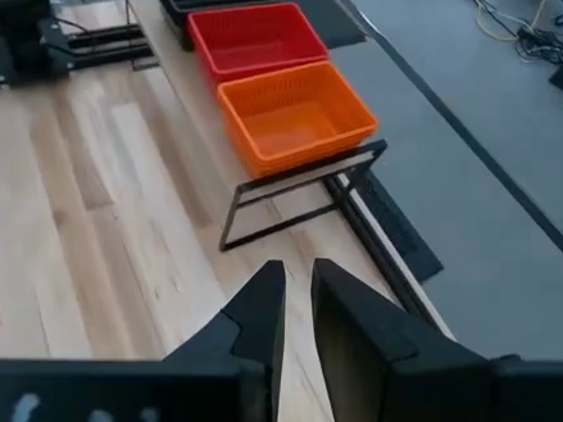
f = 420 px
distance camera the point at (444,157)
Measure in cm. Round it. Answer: ~202 centimetres
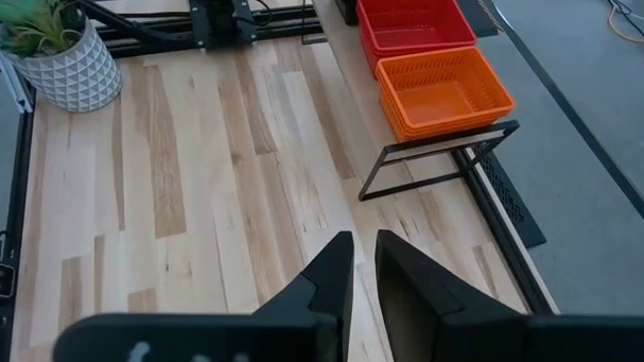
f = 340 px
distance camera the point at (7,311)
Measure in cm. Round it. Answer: ~47 centimetres
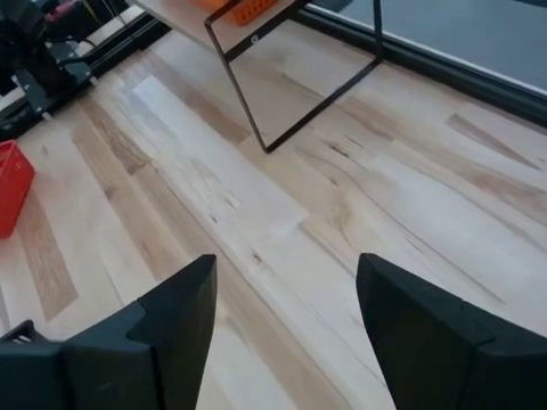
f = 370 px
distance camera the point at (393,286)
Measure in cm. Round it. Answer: ~8 centimetres
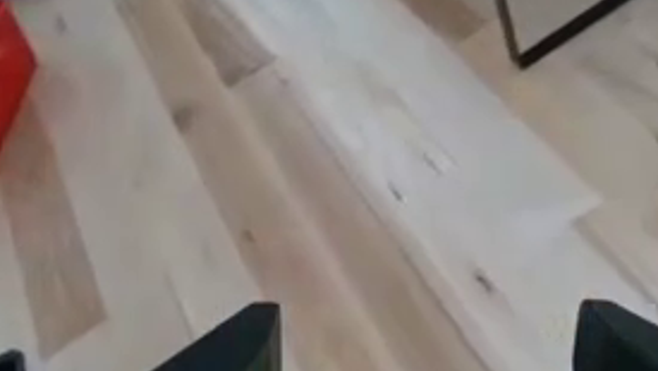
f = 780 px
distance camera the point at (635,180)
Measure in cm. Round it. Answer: ~39 centimetres
